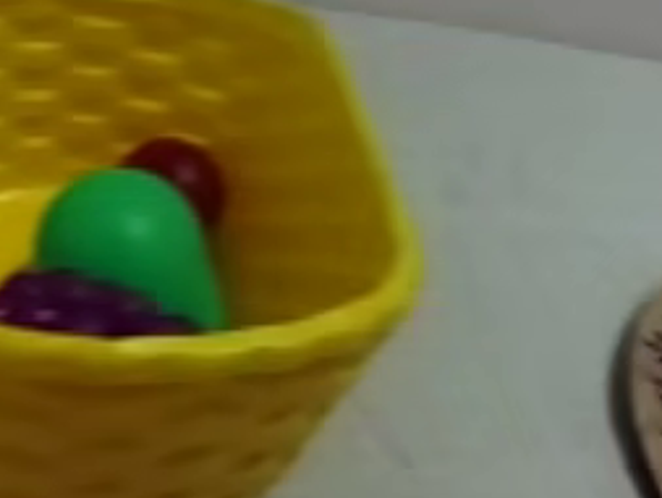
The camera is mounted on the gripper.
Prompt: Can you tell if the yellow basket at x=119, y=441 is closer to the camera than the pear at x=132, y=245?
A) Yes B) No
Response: A

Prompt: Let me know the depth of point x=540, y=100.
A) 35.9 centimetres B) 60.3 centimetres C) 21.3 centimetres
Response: B

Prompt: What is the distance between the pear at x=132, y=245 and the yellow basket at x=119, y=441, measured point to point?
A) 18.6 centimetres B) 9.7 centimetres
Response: B

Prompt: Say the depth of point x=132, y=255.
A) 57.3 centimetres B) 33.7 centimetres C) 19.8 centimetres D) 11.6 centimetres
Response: B

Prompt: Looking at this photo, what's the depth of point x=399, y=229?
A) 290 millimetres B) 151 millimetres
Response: A

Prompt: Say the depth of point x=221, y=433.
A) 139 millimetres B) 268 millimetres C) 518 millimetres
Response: B

